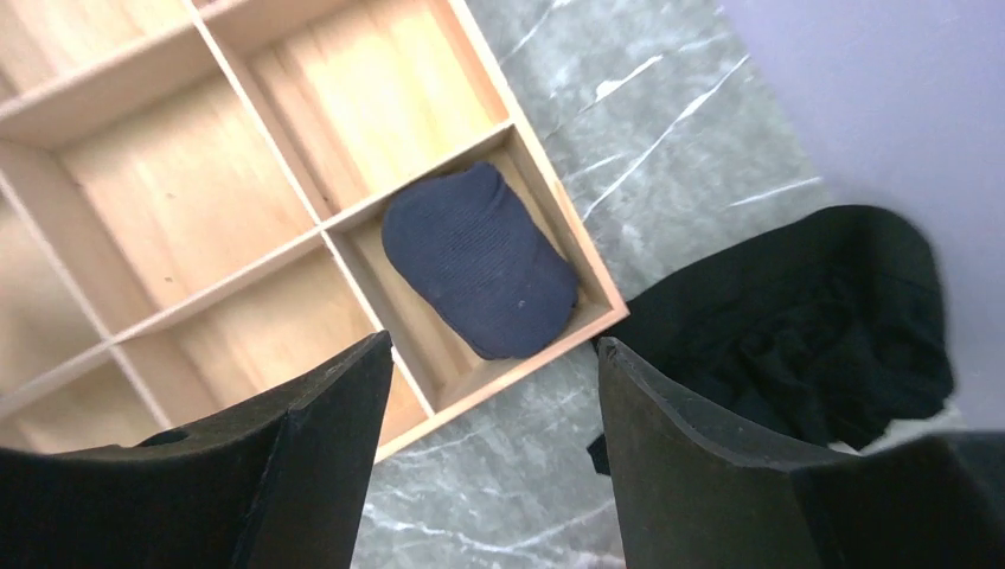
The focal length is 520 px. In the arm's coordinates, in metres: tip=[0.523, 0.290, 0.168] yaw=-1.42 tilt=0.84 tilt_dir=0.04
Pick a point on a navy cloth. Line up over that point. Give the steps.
Navy cloth: pixel (469, 249)
Spot straight below the gripper: (474, 312)
Gap right in the picture ~ -0.002 m
Gap up in the picture ~ 0.031 m
Picture right, in the arm's axes = (cos(yaw), sin(yaw)) = (cos(-1.42), sin(-1.42)) = (0.150, -0.989)
Picture up, in the arm's axes = (-sin(yaw), cos(yaw)) = (0.989, 0.150)
Move = gap right * picture right + gap up * picture up = -0.002 * (0.150, -0.989) + 0.031 * (0.989, 0.150) = (0.030, 0.007) m
Goal = tip + move = (0.523, 0.290) + (0.030, 0.007) = (0.553, 0.297) m
Length of the move = sqrt(0.030**2 + 0.007**2) = 0.031 m
Lined up before moving (within 0.02 m)? 0.031 >= 0.02, so no
